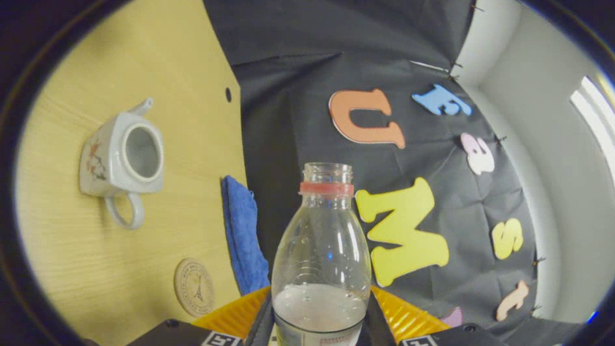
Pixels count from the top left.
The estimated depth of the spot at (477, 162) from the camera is 0.75 m.
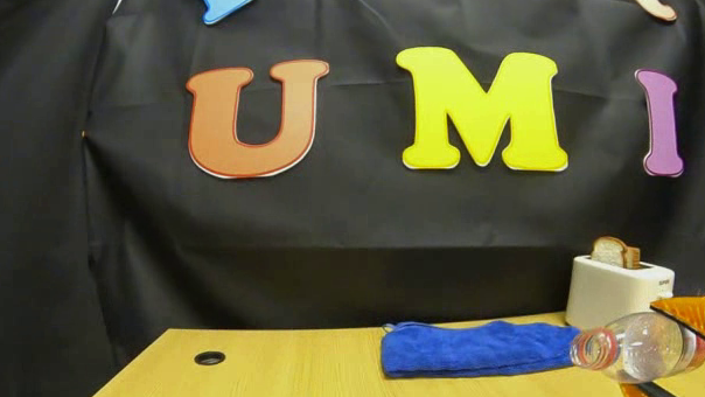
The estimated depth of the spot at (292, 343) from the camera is 0.61 m.
